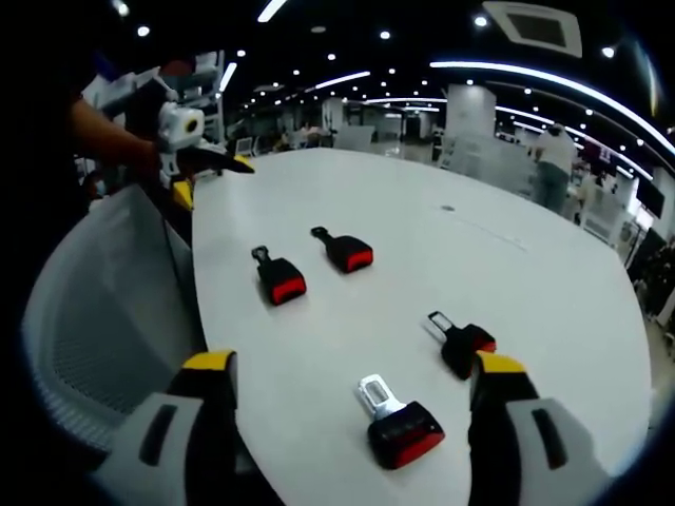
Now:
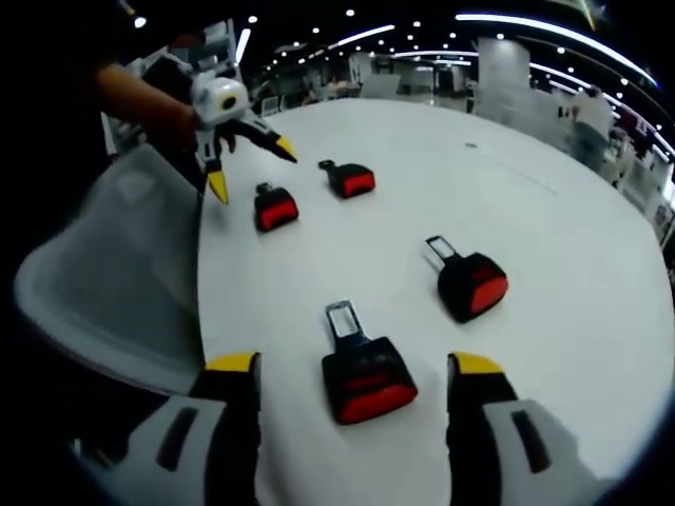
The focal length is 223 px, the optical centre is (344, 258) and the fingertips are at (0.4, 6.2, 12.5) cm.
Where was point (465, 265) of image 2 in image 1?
[464, 336]
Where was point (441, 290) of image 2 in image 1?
[445, 357]
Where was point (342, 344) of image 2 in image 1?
[380, 411]
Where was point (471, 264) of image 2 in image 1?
[469, 334]
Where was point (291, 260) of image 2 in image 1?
[308, 338]
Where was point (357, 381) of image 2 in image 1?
[402, 436]
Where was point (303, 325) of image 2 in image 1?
[338, 399]
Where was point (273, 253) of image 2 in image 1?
[289, 330]
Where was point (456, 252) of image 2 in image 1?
[453, 324]
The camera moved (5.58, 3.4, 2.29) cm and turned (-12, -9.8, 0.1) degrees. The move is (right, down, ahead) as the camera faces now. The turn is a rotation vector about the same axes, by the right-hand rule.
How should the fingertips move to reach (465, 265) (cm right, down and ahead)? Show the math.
Same point in image 1: (464, 336)
Lens distortion: too large to triangulate
Depth ≈ 15.3 cm
Right of the camera ≈ 9.3 cm
Down from the camera ≈ 0.5 cm
Offset = (right, down, depth) - fingertips = (9.3, 0.5, 15.3) - (0.4, 6.2, 12.5) = (8.9, -5.7, 2.8) cm
Is that point where the fingertips would close? no
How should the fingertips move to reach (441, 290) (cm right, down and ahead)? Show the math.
Same point in image 1: (445, 357)
Lens distortion: too large to triangulate
Depth ≈ 16.5 cm
Right of the camera ≈ 7.8 cm
Down from the camera ≈ 2.6 cm
Offset = (right, down, depth) - fingertips = (7.8, 2.6, 16.5) - (0.4, 6.2, 12.5) = (7.4, -3.6, 4.0) cm
Is that point where the fingertips would close? no
